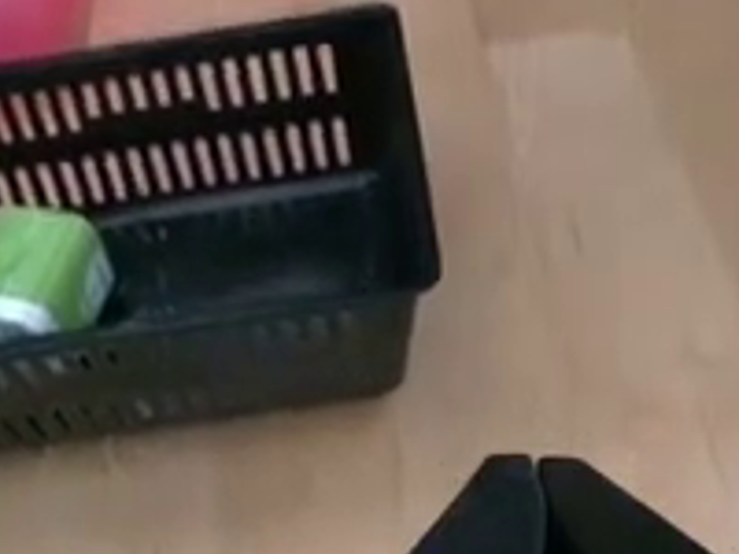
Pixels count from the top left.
How far would I have to move to get from the green-and-white roll @ (x=20, y=275) to the spot at pixel (x=341, y=378) in a straight line? Report lengths in centimeters. No need to be exact. Don't use digits. nine centimetres
How far would I have to move to get from the spot at pixel (x=382, y=27) to the spot at pixel (x=556, y=533) in a straight line? Report lengths in centimeters. No need to be exact. Don't use digits. twenty-six centimetres
How far would I have to move to get from the spot at pixel (x=448, y=153) to the spot at pixel (x=186, y=385) in a straight line? Report lengths in centimeters. No need to be exact. Don't use digits. thirteen centimetres
How far would I have to move to get from the spot at pixel (x=504, y=308) to the spot at pixel (x=389, y=433) in a straight line? Report lengths in centimeters. No need to be exact. Don't use digits. five centimetres
I'd like the distance from the camera to the green-and-white roll @ (x=20, y=275). Report lengths in centimeters. No need to be exact. Don't use digits. thirty-one centimetres
What's the range from the camera to the spot at pixel (x=341, y=378)? Report lengths in centimeters. No need to be exact. Don't use digits. twenty-nine centimetres
distance from camera to the spot at pixel (x=448, y=153)? Report lengths in centimeters. No need to be exact. Don't use digits. thirty-seven centimetres
